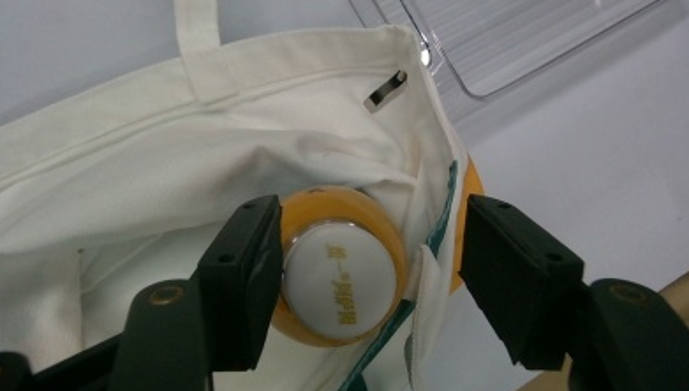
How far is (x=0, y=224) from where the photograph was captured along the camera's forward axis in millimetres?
172

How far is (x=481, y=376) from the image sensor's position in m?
0.272

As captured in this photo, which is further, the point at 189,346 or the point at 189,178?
the point at 189,178

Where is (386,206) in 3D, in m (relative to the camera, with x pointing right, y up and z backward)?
(0.022, -0.006, -0.199)

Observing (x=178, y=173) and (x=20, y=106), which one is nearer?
(x=178, y=173)

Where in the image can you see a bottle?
[337,266]

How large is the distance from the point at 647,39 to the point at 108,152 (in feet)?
1.331

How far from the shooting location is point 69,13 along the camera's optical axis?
0.847 feet

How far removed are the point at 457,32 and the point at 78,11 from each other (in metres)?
0.270

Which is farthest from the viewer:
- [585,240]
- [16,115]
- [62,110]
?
[585,240]

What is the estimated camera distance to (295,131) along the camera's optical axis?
184 mm

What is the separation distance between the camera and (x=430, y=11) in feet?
0.948

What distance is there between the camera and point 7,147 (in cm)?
20.3

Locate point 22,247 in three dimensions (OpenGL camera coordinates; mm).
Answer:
(-136, -22, -157)

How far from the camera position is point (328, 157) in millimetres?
183

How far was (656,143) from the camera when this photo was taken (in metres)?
0.304

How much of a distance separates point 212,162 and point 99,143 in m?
0.103

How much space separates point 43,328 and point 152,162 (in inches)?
4.48
